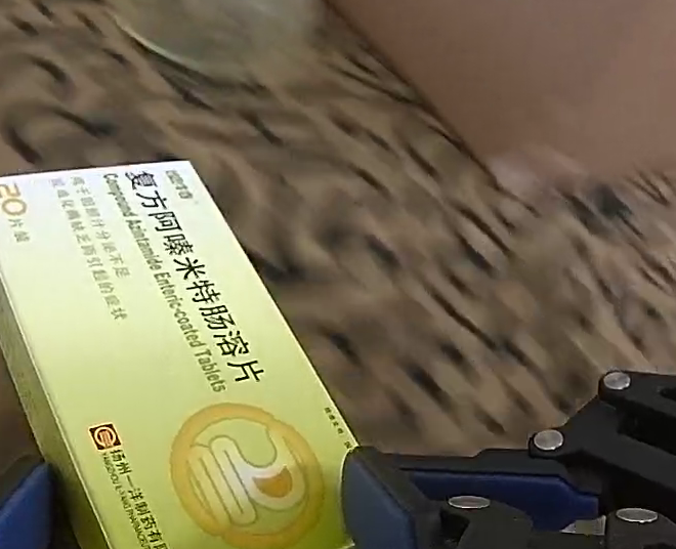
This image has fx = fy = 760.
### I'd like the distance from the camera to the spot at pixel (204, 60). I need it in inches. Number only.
11.7

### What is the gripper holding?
It appears to be holding a yellow-green box of Compound Azintamide Enteric-coated Tablets.

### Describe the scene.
A yellow-green and white medicine box with Chinese and English text sits between the blue-padded jaws of a black gripper. Behind it is a blurry brown surface with dark streaks. A smooth pinkish-brown shape fills the upper right, and part of a pale, rounded, see-through object shows at the top left.

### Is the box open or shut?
The box looks shut, as far as can be seen.

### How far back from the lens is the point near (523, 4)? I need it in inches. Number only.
11.5

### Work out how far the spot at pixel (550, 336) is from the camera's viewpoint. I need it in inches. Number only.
10.6

